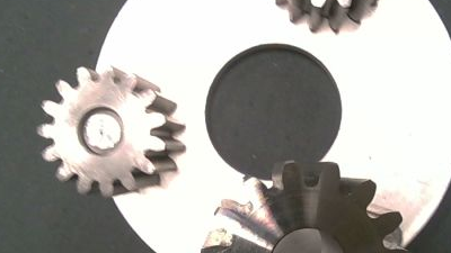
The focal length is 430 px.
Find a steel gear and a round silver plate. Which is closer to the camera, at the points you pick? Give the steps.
Steel gear: pixel (114, 129), depth ≈ 14.2 cm
Round silver plate: pixel (206, 8), depth ≈ 16.4 cm
Depths: 14.2 < 16.4
Closer: steel gear
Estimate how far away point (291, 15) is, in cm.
15.6
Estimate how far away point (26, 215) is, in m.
0.178
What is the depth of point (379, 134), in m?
0.161
